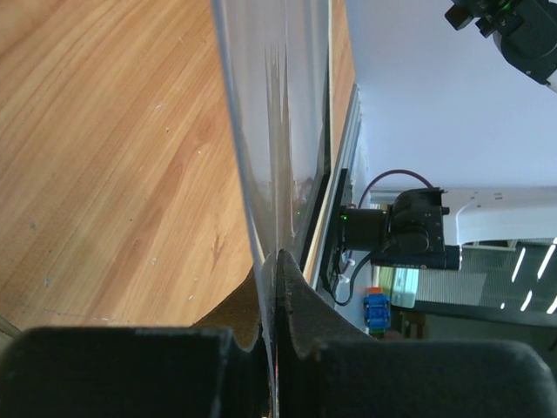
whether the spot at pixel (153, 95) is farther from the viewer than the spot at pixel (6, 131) Yes
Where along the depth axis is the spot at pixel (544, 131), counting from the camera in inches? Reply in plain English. Roughly 27.5 inches.
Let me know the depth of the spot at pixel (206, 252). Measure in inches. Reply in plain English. The camera is 8.9 inches from the spot at pixel (206, 252).
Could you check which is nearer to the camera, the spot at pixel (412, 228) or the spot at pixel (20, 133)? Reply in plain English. The spot at pixel (20, 133) is closer.
